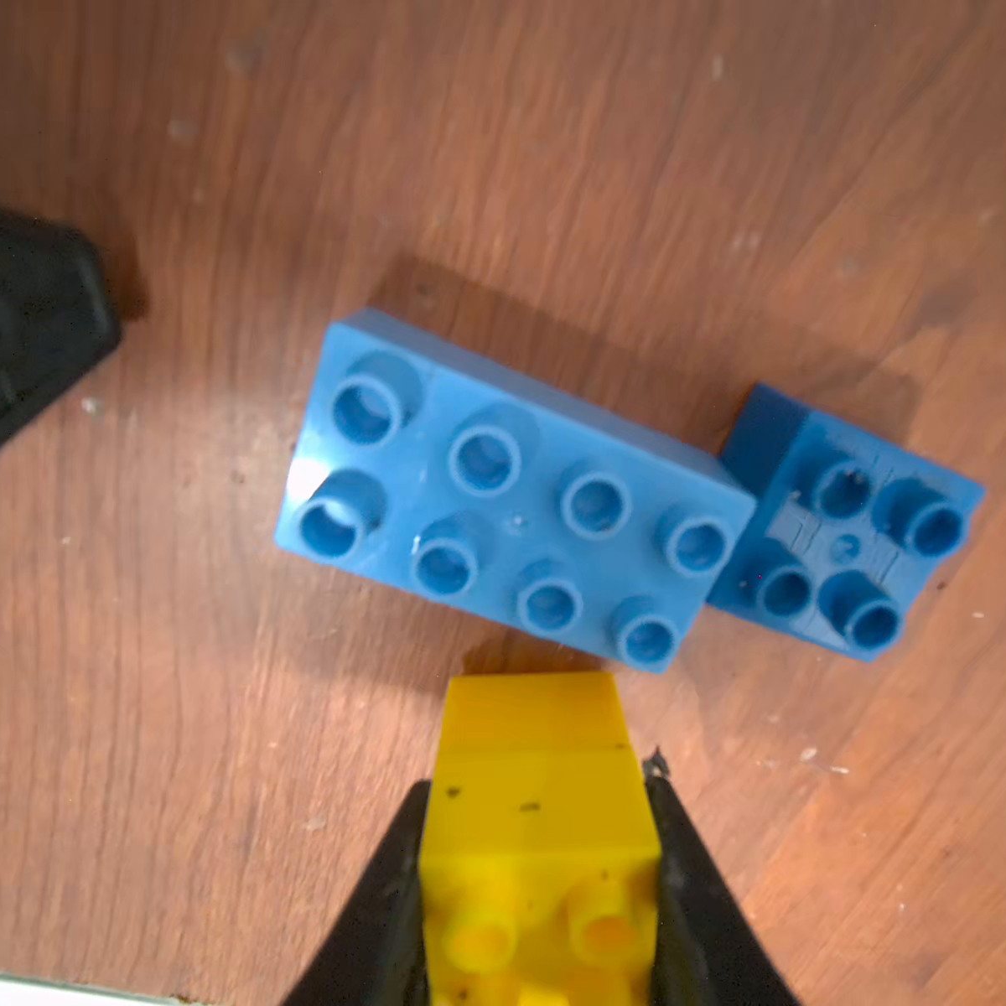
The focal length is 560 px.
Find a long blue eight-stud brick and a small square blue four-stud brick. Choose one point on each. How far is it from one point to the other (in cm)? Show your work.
Long blue eight-stud brick: at (510, 495), depth ≈ 7.7 cm
Small square blue four-stud brick: at (850, 523), depth ≈ 8.2 cm
Difference in the image plane ≈ 4.9 cm
Depth difference = 8.2 − 7.7 = 0.5 cm
Total distance = √(difference in the image plane² + depth difference²) = √(4.9² + 0.5²) = 4.9 cm
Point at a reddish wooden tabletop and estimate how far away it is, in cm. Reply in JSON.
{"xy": [989, 218], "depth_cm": 9.0}
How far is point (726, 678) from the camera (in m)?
0.12
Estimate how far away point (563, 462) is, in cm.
7.6
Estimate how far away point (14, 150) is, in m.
0.08
